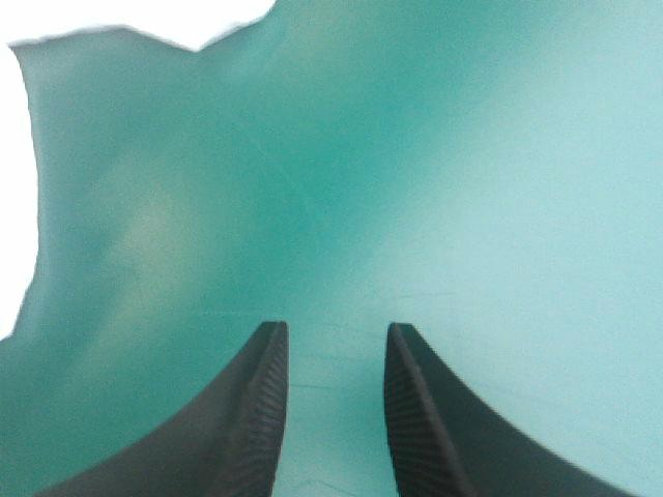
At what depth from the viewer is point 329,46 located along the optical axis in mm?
261

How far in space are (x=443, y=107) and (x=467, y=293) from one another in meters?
0.09

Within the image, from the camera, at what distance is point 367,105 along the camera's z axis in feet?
0.83

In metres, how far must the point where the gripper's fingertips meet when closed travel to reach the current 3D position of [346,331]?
0.11

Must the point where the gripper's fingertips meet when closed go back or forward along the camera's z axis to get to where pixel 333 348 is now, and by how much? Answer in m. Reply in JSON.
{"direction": "forward", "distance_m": 0.110}

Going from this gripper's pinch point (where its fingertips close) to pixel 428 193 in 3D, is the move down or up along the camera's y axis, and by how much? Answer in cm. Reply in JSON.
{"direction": "up", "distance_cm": 4.7}

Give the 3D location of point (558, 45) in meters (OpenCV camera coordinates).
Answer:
(0.108, -0.085, 0.244)

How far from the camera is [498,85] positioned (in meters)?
0.24

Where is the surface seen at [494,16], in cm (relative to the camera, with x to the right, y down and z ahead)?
(8.0, -10.2, 25.3)

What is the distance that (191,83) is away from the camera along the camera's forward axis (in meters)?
0.27

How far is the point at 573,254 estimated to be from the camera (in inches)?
8.81

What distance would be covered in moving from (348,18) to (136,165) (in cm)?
13.1

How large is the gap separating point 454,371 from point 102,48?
243 mm

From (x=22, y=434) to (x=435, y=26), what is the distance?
10.85 inches

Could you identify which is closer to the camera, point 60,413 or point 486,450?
point 486,450

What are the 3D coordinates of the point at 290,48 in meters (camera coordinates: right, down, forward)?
(-0.020, -0.090, 0.263)

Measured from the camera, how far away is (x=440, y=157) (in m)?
0.24

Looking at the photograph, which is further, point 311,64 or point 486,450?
point 311,64

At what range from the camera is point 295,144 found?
0.827ft

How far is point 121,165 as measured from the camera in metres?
0.26

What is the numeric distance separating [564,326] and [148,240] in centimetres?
19.4

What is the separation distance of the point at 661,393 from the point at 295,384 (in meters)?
0.15

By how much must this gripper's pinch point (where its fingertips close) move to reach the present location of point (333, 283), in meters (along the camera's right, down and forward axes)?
(0.000, -0.005, 0.115)

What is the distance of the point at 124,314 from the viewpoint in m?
0.24
